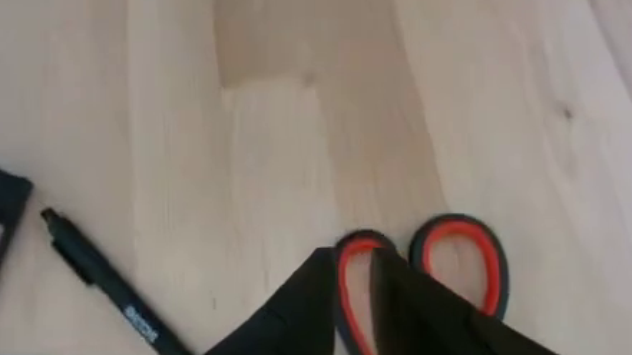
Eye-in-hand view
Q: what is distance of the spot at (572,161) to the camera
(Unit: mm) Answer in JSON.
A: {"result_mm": 207}
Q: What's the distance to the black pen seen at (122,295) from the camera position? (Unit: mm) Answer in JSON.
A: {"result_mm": 189}
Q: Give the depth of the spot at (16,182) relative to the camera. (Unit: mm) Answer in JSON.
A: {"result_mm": 208}
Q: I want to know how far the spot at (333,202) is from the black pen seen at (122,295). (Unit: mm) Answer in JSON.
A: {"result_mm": 98}
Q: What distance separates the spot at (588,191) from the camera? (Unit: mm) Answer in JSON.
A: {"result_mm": 203}
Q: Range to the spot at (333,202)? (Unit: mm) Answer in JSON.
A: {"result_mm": 206}
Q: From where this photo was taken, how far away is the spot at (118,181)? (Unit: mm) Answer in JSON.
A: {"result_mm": 215}
